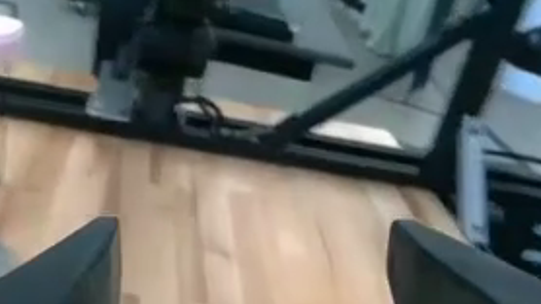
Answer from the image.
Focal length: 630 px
> Distance from camera: which is greater, point (271, 285) or point (479, 234)?
point (479, 234)
> How far is point (129, 170) to point (271, 285)? (Unit: inches)
8.8
> From this vantage point, how far off is point (298, 271)? (Unit: inches)
23.5
> How far from the camera would you say point (129, 170) is? (Unit: inches)
27.2
> Report the depth value at point (448, 143). (Unit: inches)
31.2
> I'd like to know the distance between point (364, 256) and point (479, 234). (Unit: inches)
6.8
> closer one? point (364, 256) / point (396, 246)
point (396, 246)
